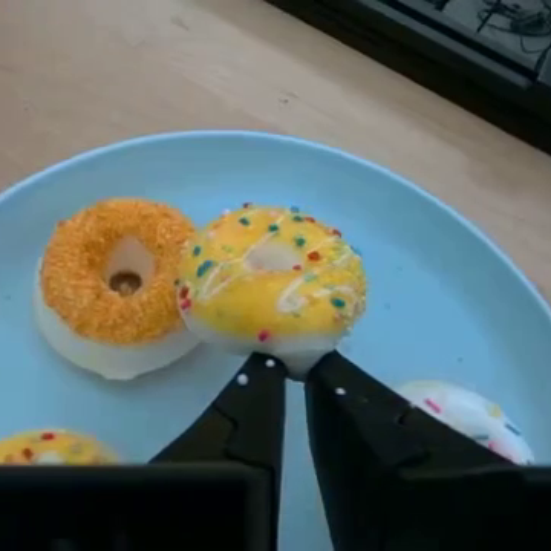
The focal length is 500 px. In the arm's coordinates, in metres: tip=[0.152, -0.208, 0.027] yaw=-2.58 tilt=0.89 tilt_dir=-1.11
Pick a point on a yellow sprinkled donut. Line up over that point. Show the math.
Yellow sprinkled donut: pixel (273, 279)
Where the gripper would land: (294, 367)
Offset right in the picture: about -0.008 m
Offset up in the picture: about 0.012 m
Picture right, in the arm's axes = (cos(yaw), sin(yaw)) = (cos(-2.58), sin(-2.58)) = (-0.846, -0.533)
Picture up, in the arm's axes = (-sin(yaw), cos(yaw)) = (0.533, -0.846)
Move = offset right * picture right + offset up * picture up = -0.008 * (-0.846, -0.533) + 0.012 * (0.533, -0.846) = (0.013, -0.006) m
Target = tip + move = (0.152, -0.208) + (0.013, -0.006) = (0.165, -0.214) m
Length of the move = sqrt(0.013^2 + (-0.006)^2) = 0.014 m
Already lined up (within 0.02 m)? 0.014 < 0.02, so yes
